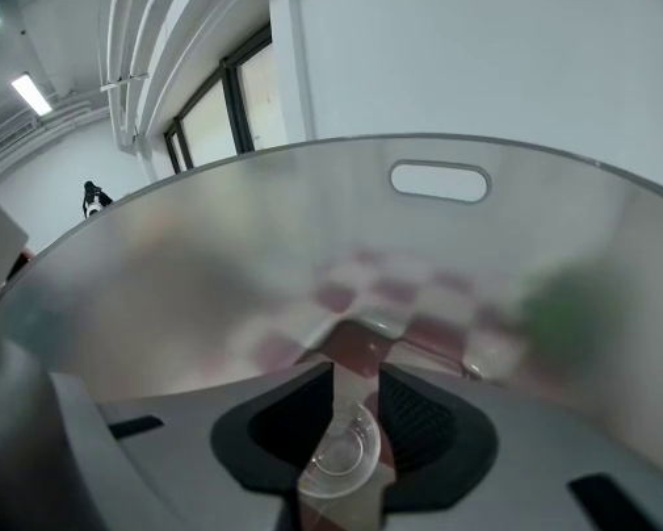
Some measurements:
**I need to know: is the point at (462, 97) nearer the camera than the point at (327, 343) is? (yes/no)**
no

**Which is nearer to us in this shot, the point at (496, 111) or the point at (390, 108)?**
It looks like the point at (496, 111) is nearer.

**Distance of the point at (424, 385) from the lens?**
About 2.8 inches.

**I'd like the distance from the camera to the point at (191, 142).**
76.3 inches from the camera.

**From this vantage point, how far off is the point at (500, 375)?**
About 6.6 inches.

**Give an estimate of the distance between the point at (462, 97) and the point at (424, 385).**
That's roughly 23.0 inches.

